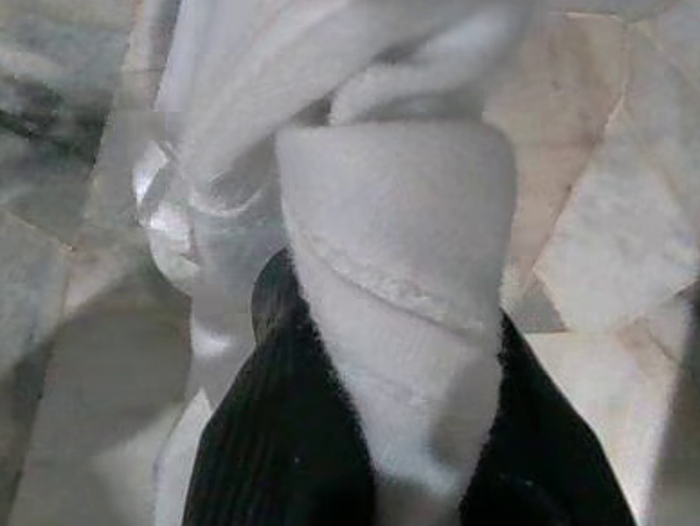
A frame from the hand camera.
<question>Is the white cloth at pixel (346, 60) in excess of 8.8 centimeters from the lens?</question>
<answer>Nope.</answer>
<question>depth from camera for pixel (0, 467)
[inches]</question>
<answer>It's roughly 24 inches from the lens.</answer>
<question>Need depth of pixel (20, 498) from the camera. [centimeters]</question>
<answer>Close to 60 centimeters.</answer>
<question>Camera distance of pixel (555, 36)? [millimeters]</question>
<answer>698 millimeters.</answer>
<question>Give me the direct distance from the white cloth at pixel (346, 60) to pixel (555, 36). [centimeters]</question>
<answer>It's about 69 centimeters.</answer>
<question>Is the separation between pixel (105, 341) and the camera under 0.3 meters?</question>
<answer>Nope.</answer>
